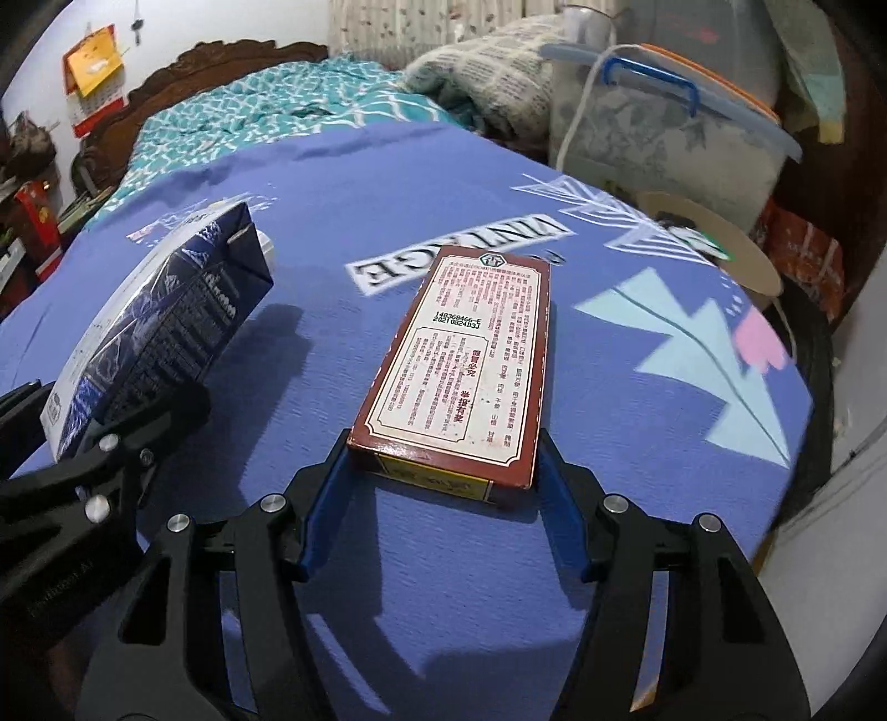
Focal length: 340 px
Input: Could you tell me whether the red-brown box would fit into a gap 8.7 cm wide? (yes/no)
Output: yes
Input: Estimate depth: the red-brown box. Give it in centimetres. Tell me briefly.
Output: Somewhere near 10.4 cm.
